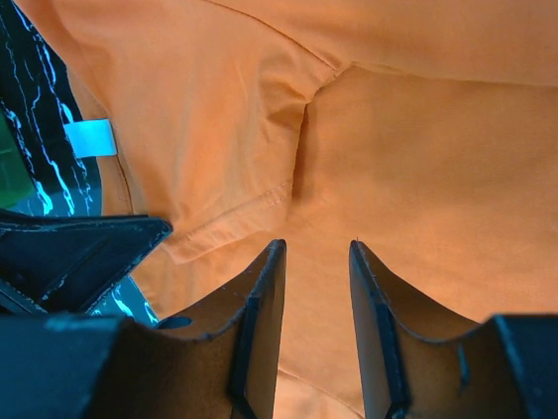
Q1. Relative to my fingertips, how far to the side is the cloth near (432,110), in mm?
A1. Right 46 mm.

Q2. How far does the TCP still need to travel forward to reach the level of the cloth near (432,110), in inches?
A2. 2 in.

